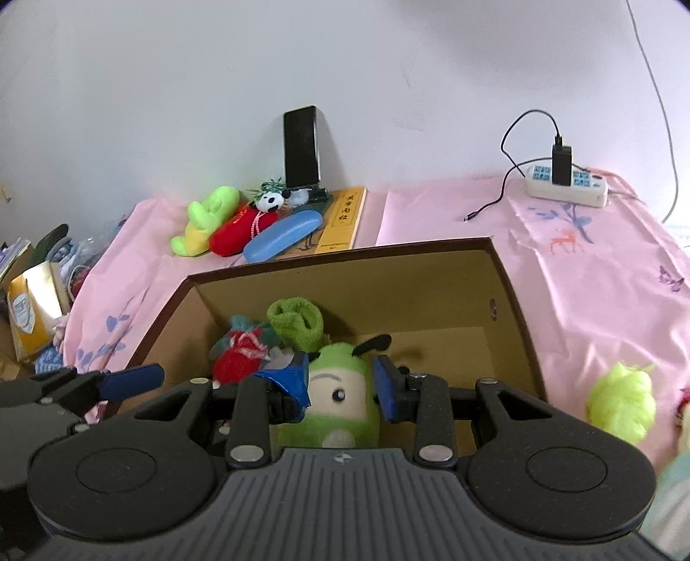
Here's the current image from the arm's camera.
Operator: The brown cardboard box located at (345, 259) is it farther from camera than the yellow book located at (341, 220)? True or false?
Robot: false
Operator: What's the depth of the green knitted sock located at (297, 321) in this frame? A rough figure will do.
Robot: It's 29 cm away.
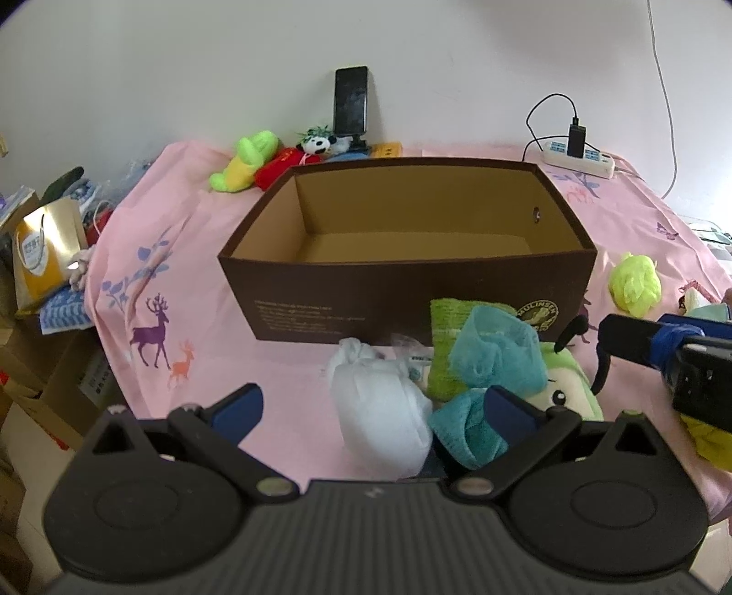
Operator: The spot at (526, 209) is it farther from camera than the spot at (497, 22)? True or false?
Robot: false
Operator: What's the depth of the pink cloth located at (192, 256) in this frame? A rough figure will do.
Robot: It's 48 cm away.
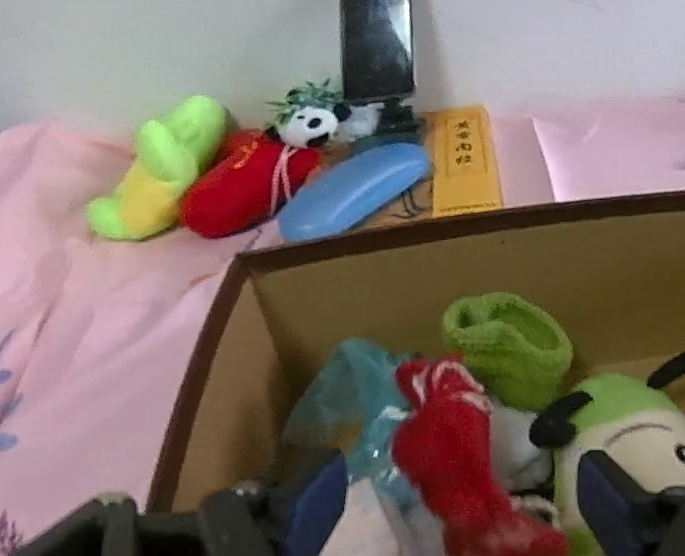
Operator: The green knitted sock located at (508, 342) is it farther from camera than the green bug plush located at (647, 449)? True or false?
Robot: true
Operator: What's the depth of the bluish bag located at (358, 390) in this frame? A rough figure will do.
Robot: It's 30 cm away.
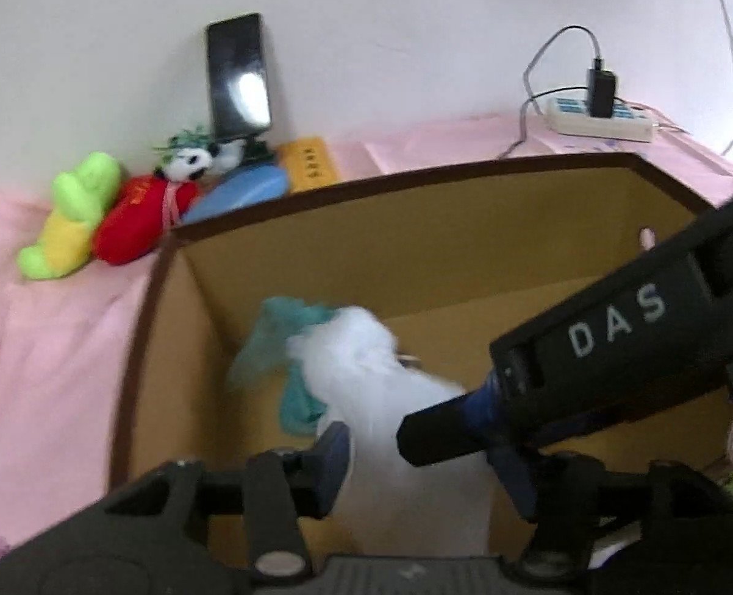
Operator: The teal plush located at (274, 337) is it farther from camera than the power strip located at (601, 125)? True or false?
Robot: false
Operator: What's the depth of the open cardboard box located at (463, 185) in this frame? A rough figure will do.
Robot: It's 26 cm away.
